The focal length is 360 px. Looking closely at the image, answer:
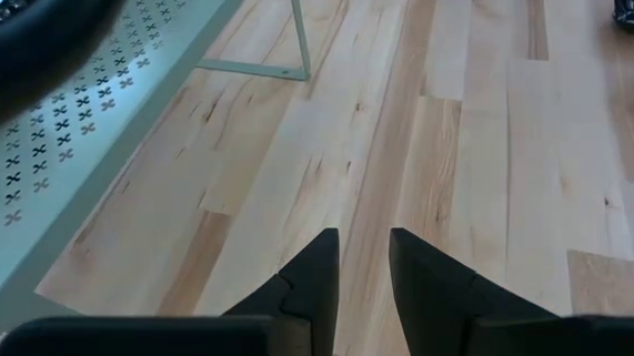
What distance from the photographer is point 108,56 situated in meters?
0.204

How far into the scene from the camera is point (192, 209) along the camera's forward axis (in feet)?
1.054

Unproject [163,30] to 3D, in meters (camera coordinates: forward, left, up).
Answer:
(0.214, 0.089, 0.086)

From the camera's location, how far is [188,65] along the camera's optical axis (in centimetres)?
20.6

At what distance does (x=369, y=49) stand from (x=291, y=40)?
9.8cm

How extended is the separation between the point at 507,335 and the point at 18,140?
0.692 ft

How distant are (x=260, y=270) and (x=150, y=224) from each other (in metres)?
0.111

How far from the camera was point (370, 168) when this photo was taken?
0.325m

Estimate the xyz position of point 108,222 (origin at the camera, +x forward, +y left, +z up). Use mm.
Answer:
(324, 184, -39)

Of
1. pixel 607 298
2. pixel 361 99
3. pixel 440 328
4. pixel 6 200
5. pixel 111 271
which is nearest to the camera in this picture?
pixel 440 328

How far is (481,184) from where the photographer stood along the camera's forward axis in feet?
0.989

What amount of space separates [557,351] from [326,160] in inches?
11.85

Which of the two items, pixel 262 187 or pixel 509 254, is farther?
pixel 262 187

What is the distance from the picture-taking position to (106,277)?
0.293m

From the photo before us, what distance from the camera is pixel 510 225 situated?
10.91 inches

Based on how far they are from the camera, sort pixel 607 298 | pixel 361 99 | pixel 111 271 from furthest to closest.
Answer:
pixel 361 99, pixel 111 271, pixel 607 298

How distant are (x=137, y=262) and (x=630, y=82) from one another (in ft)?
1.623

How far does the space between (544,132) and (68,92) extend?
36.6 centimetres

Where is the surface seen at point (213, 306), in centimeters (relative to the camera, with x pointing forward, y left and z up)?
(26.9, 7.7, -9.6)

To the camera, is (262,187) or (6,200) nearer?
(6,200)

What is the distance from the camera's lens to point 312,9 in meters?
0.484

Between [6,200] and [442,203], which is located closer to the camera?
[6,200]

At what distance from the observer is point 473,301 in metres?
0.062
